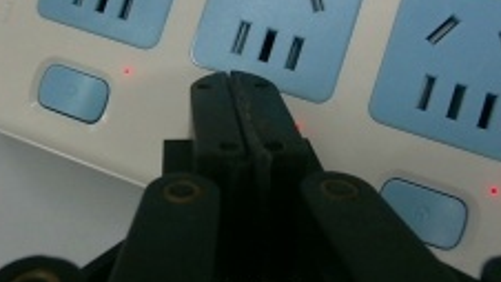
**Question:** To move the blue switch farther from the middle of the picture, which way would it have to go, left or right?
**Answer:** left

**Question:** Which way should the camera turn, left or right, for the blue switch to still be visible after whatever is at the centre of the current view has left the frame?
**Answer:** left

